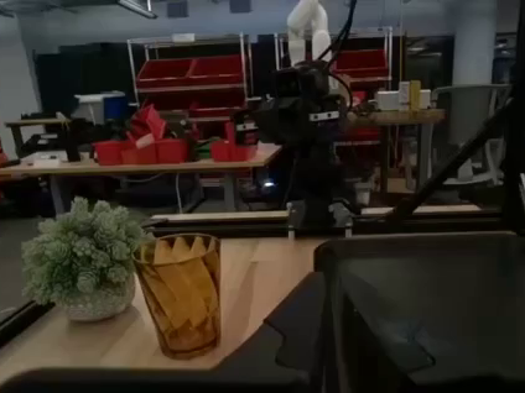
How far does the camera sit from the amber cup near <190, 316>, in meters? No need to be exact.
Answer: Approx. 0.41 m
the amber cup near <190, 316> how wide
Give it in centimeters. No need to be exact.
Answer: Approx. 7 cm
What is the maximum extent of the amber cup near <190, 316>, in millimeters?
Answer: Approx. 139 mm
